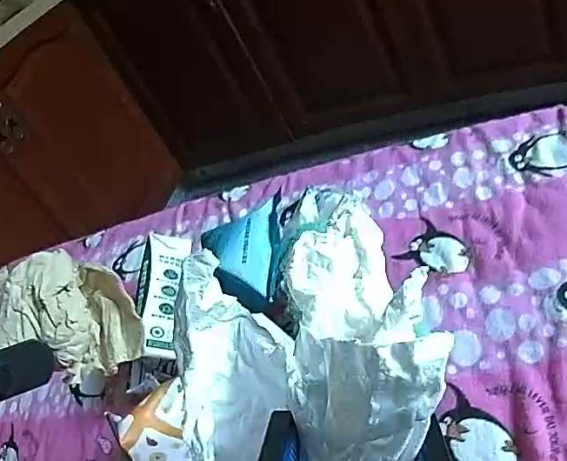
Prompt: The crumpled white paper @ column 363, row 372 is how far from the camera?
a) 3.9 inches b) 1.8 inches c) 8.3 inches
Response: a)

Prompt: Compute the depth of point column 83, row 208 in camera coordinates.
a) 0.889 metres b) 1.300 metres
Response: b)

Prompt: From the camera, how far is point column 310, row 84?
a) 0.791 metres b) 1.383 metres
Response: b)

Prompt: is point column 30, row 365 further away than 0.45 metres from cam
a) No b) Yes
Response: a)

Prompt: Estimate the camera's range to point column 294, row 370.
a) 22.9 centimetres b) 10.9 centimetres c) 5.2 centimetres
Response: b)

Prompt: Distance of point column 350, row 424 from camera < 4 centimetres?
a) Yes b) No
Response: b)

